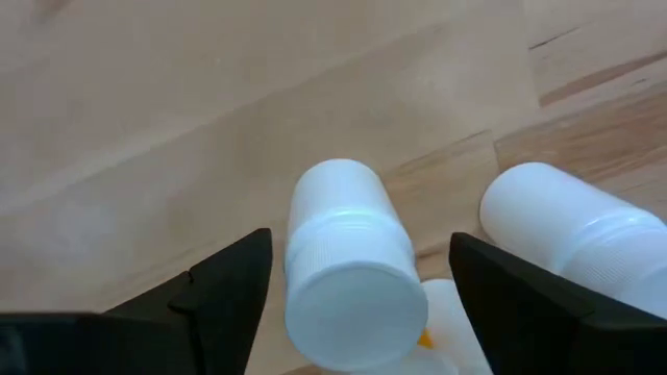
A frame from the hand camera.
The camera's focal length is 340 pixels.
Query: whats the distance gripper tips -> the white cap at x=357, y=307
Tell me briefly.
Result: Measured from the fingertips, the white cap at x=357, y=307 is 2.9 cm away.
